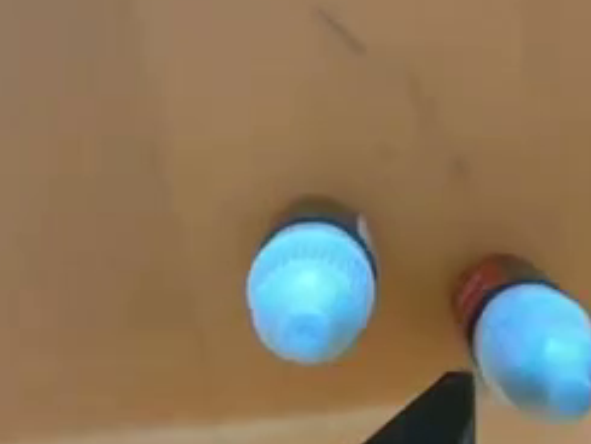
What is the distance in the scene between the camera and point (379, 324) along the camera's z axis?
14.4 centimetres

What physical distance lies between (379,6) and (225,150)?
0.119ft

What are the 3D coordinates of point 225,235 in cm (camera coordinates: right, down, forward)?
(-1.2, 0.3, 14.3)

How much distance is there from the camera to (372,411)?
0.481 ft

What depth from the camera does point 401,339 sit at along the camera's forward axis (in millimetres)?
144

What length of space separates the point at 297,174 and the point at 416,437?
0.228 feet

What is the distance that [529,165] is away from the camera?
13.7 cm

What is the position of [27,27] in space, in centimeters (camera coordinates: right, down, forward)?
(-4.2, -3.1, 13.9)

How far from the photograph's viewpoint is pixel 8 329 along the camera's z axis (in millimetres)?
147

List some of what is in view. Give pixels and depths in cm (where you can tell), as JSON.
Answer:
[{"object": "orange tray", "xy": [34, 114], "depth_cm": 14.1}, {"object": "tiny dropper bottle", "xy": [531, 339]}]

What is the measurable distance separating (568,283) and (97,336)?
3.39 inches

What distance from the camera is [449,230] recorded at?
140mm

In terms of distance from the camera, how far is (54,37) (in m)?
0.139

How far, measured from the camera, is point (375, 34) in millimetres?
136

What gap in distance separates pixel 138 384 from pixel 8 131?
0.159ft
